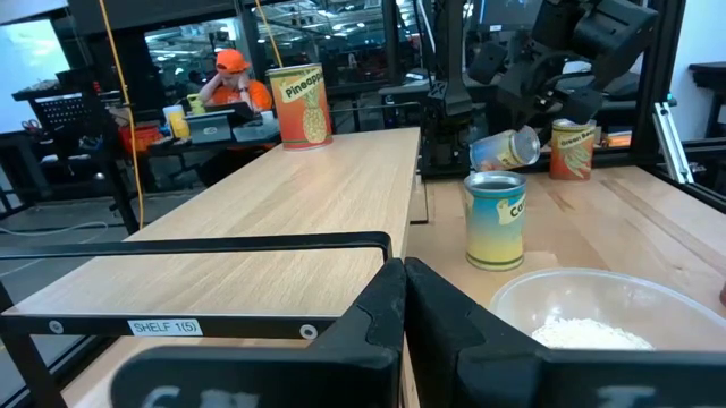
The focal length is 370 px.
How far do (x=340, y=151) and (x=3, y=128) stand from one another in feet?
13.576

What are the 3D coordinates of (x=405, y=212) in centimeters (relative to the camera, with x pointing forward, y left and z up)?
(24.2, -2.6, -0.3)

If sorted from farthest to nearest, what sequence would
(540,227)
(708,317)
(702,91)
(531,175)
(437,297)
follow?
(702,91)
(531,175)
(540,227)
(708,317)
(437,297)

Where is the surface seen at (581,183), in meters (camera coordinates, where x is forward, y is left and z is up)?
(0.636, -0.375, 0.043)

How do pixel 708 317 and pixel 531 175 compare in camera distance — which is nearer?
pixel 708 317

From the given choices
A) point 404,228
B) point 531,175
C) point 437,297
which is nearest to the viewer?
point 437,297

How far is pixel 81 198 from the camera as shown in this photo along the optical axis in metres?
3.576

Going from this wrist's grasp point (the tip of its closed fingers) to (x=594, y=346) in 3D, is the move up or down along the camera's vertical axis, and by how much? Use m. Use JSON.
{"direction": "down", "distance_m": 0.091}

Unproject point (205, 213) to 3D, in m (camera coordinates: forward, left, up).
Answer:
(0.285, 0.125, -0.005)

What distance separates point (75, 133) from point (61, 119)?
0.086m

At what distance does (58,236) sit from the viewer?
2.876 metres

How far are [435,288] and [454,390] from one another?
1.00 inches

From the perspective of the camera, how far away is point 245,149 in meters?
2.133

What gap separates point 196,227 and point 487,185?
296 mm

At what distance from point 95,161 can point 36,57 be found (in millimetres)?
2133

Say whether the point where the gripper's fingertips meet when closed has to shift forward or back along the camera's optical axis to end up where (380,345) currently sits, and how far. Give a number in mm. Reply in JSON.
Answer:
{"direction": "back", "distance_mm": 51}

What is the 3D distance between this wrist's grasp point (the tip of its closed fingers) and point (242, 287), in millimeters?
97

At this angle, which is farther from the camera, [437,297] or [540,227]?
[540,227]

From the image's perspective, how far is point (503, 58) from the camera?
1.818 feet

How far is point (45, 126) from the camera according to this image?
1.907 meters

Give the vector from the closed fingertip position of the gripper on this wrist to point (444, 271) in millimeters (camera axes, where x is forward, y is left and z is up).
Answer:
(328, -83, -57)

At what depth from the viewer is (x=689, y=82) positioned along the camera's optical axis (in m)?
3.003

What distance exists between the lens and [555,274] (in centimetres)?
32.0

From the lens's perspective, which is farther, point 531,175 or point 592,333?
point 531,175

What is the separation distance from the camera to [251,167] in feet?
1.342

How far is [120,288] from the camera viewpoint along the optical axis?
18.3cm

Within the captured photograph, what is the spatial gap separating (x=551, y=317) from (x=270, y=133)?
1930 millimetres
